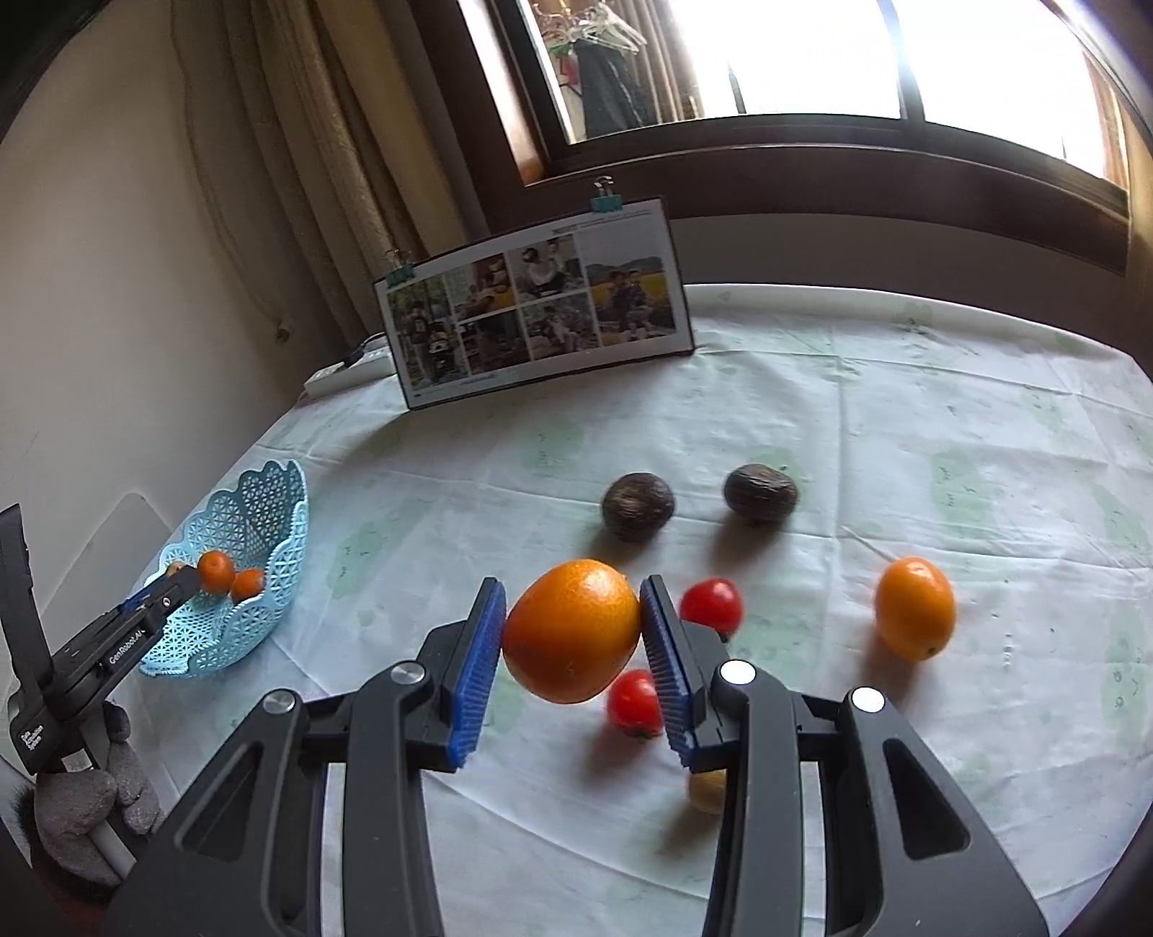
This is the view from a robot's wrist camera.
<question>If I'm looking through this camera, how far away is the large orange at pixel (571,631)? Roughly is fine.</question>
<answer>about 10 centimeters</answer>
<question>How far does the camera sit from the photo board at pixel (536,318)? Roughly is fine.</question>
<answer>about 38 centimeters</answer>
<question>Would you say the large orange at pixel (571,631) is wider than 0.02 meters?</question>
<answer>yes</answer>
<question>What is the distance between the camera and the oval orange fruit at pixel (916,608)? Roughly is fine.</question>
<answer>about 13 centimeters</answer>
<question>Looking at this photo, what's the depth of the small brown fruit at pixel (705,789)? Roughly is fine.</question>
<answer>about 12 centimeters</answer>
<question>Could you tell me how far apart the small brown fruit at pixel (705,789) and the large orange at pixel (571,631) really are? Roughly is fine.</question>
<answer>about 8 centimeters</answer>
